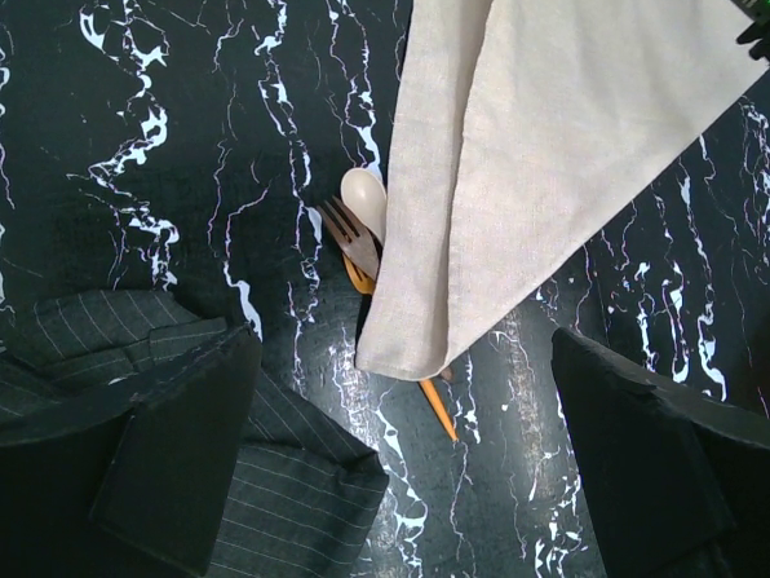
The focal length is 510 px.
With respect to the gripper tips, the lateral displacement of the napkin seen at 561,76 is 13 cm right.
Measured left/right from the fingertips, the dark brown fork seen at 352,235 sits 4 cm left.
The approach-axis offset between the TCP and the dark brown fork seen at 352,235 is 17 cm.
The range from the camera to the napkin seen at 561,76 is 46 cm.
